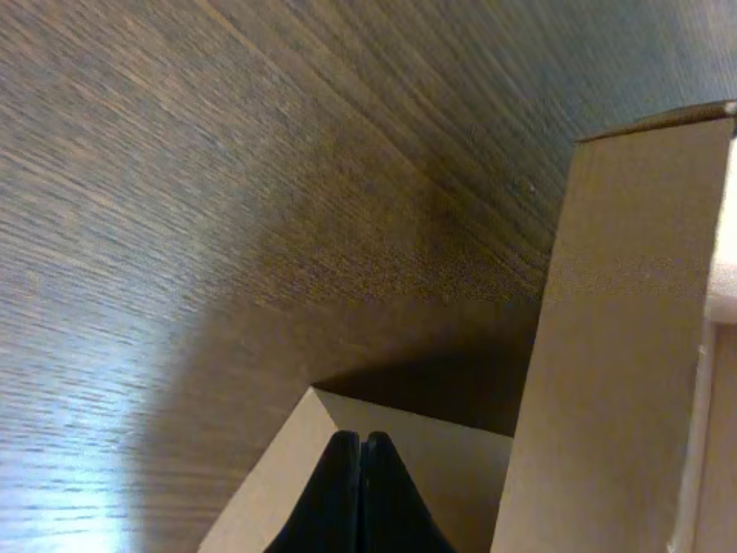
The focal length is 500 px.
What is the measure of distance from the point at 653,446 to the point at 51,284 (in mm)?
150

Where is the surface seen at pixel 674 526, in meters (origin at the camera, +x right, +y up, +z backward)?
(0.061, -0.049, -0.097)

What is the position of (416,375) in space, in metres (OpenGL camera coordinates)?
(0.022, -0.044, -0.223)

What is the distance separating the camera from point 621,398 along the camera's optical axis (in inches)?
4.39

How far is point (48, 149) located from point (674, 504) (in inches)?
6.16

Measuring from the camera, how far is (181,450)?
0.587 ft

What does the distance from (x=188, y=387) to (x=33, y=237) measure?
0.225 feet

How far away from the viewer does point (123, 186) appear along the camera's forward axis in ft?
0.419

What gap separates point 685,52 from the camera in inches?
8.20

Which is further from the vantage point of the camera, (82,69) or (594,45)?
(594,45)

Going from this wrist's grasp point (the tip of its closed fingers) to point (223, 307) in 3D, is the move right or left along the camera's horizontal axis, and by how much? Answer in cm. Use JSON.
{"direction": "left", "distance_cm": 4.5}

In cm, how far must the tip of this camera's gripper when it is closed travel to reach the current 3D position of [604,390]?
5.9

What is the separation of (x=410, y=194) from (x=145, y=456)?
13.0 cm

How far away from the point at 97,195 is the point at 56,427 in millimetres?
76

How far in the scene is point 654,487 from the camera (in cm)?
10.1

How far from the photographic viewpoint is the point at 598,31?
0.179 meters

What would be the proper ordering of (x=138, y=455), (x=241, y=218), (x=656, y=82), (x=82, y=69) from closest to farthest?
1. (x=82, y=69)
2. (x=241, y=218)
3. (x=138, y=455)
4. (x=656, y=82)

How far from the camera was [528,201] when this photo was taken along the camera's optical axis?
0.204 meters

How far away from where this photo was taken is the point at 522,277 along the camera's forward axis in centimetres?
22.7

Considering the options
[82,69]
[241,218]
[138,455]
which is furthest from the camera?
[138,455]

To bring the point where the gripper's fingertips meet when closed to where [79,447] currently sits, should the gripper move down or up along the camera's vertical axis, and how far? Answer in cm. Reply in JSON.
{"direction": "down", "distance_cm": 2.1}

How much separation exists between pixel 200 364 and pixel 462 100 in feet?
0.405

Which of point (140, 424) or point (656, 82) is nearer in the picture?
point (140, 424)

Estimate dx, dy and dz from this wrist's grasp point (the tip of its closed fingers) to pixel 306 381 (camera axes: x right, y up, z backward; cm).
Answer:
(-2.3, -0.6, -9.7)

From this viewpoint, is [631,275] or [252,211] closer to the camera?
[631,275]

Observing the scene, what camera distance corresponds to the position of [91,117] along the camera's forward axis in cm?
11.7

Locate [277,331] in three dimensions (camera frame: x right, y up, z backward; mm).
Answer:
(-32, -19, -174)
